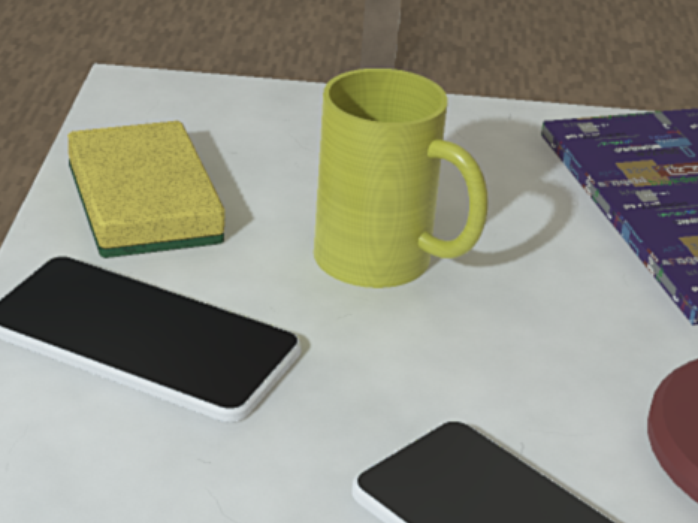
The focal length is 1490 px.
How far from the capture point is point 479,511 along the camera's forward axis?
0.67 meters

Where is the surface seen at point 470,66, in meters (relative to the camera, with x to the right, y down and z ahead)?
(0.212, -0.343, 2.625)

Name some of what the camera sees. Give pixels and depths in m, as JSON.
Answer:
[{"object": "mug", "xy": [387, 180], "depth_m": 0.793}, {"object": "phone", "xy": [144, 336], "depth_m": 0.765}]

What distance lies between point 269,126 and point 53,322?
26.5cm

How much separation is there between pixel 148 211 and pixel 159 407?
14.8 centimetres

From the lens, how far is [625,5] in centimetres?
289.4

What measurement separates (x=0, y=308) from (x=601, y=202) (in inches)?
14.56

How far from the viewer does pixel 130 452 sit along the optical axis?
702mm

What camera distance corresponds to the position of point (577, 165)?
94.4 centimetres

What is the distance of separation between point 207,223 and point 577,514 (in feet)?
0.93

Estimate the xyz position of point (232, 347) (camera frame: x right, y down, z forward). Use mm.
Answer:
(-60, 44, 763)

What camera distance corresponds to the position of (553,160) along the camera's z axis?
967 mm

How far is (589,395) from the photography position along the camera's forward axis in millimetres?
763

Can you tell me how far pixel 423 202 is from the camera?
2.668 ft

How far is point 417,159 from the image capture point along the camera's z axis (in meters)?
0.79
